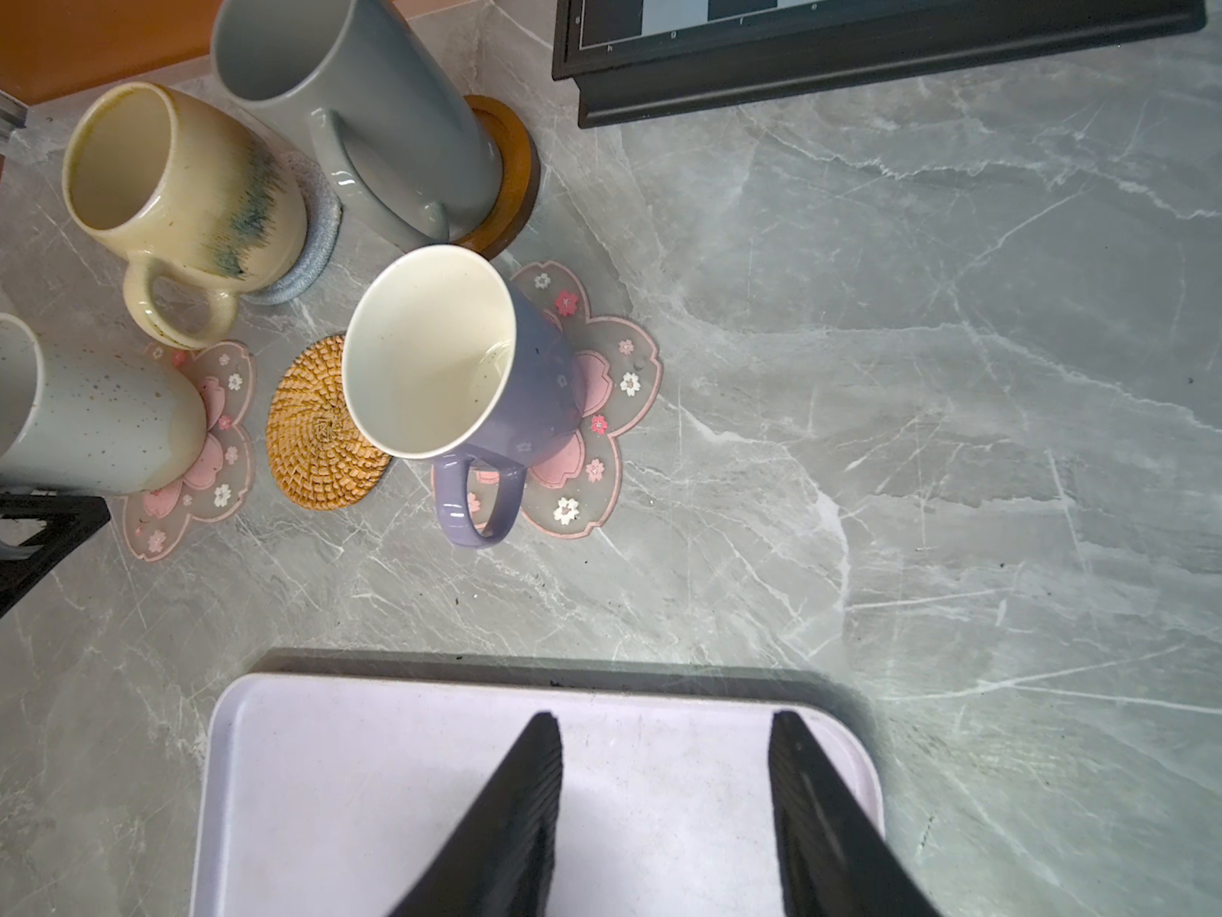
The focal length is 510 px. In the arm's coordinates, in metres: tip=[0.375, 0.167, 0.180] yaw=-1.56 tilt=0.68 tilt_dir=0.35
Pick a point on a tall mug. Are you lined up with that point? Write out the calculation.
Tall mug: pixel (327, 68)
Where the gripper would land if lowered vertically: (757, 619)
Offset right in the picture ≈ -0.157 m
Offset up in the picture ≈ 0.213 m
Picture right, in the arm's axes = (cos(yaw), sin(yaw)) = (cos(-1.56), sin(-1.56)) = (0.011, -1.000)
Picture up, in the arm's axes = (-sin(yaw), cos(yaw)) = (1.000, 0.011)
Move = offset right · picture right + offset up · picture up = -0.157 · (0.011, -1.000) + 0.213 · (1.000, 0.011) = (0.211, 0.159) m
Goal = tip + move = (0.375, 0.167) + (0.211, 0.159) = (0.586, 0.326) m
Distance to move = √(0.211² + 0.159²) = 0.264 m
Lined up (within 0.02 m)? 0.264 ≥ 0.02, so no
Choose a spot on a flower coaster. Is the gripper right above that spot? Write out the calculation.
Flower coaster: pixel (571, 491)
Where the gripper would land if lowered vertically: (757, 619)
Offset right in the picture ≈ -0.100 m
Offset up in the picture ≈ 0.060 m
Picture right, in the arm's axes = (cos(yaw), sin(yaw)) = (cos(-1.56), sin(-1.56)) = (0.011, -1.000)
Picture up, in the arm's axes = (-sin(yaw), cos(yaw)) = (1.000, 0.011)
Move = offset right · picture right + offset up · picture up = -0.100 · (0.011, -1.000) + 0.060 · (1.000, 0.011) = (0.059, 0.101) m
Goal = tip + move = (0.375, 0.167) + (0.059, 0.101) = (0.434, 0.268) m
Distance to move = √(0.059² + 0.101²) = 0.117 m
Lined up (within 0.02 m)? 0.117 ≥ 0.02, so no
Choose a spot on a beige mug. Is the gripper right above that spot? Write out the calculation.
Beige mug: pixel (174, 186)
Where the gripper would land if lowered vertically: (757, 619)
Offset right in the picture ≈ -0.291 m
Offset up in the picture ≈ 0.206 m
Picture right, in the arm's axes = (cos(yaw), sin(yaw)) = (cos(-1.56), sin(-1.56)) = (0.011, -1.000)
Picture up, in the arm's axes = (-sin(yaw), cos(yaw)) = (1.000, 0.011)
Move = offset right · picture right + offset up · picture up = -0.291 · (0.011, -1.000) + 0.206 · (1.000, 0.011) = (0.203, 0.293) m
Goal = tip + move = (0.375, 0.167) + (0.203, 0.293) = (0.578, 0.460) m
Distance to move = √(0.203² + 0.293²) = 0.356 m
Lined up (within 0.02 m)? 0.356 ≥ 0.02, so no
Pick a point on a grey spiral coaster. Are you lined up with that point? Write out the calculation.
Grey spiral coaster: pixel (321, 205)
Where the gripper would land if lowered vertically: (757, 619)
Offset right in the picture ≈ -0.295 m
Offset up in the picture ≈ 0.251 m
Picture right, in the arm's axes = (cos(yaw), sin(yaw)) = (cos(-1.56), sin(-1.56)) = (0.011, -1.000)
Picture up, in the arm's axes = (-sin(yaw), cos(yaw)) = (1.000, 0.011)
Move = offset right · picture right + offset up · picture up = -0.295 · (0.011, -1.000) + 0.251 · (1.000, 0.011) = (0.248, 0.298) m
Goal = tip + move = (0.375, 0.167) + (0.248, 0.298) = (0.623, 0.465) m
Distance to move = √(0.248² + 0.298²) = 0.388 m
Lined up (within 0.02 m)? 0.388 ≥ 0.02, so no
